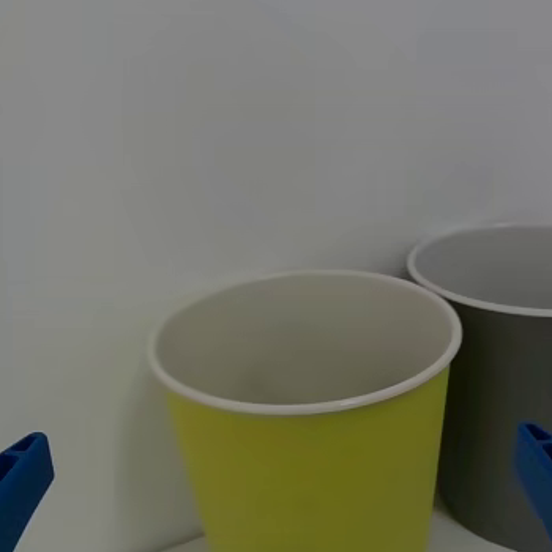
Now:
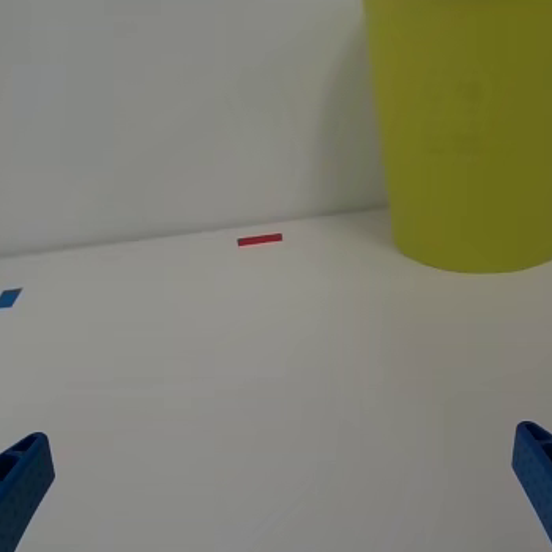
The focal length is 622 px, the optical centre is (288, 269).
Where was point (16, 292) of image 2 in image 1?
out of view
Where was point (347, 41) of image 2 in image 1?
[147, 370]
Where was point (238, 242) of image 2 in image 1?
out of view
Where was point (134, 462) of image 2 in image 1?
out of view
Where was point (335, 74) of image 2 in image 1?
[135, 407]
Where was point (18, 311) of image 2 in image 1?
out of view
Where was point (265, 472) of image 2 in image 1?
out of view
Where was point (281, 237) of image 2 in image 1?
out of view
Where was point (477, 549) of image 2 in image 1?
out of view
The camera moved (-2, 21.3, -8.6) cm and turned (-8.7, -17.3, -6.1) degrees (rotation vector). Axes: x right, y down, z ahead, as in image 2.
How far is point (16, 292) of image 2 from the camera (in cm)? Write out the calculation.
In image 1: out of view, so can't triangulate
Depth by eye ≈ 57.6 cm
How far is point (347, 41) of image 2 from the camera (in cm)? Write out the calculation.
In image 1: (147, 370)
Lens distortion: small
With the camera's turn undone = (147, 370) rotated by (8.7, 17.3, 6.1) degrees = (333, 268)
Disparity in y = 268 - 41 = 227 px
Pixels from centre = 268 - 269 = -1 px
Depth = (focal length × move down - pixels from centre × move ahead) / disparity = (622 × 21.3 - (-1) × (-8.6)) / 227 = (13248.6 - 8.6) / 227 = 13240 / 227 = 58.3 cm
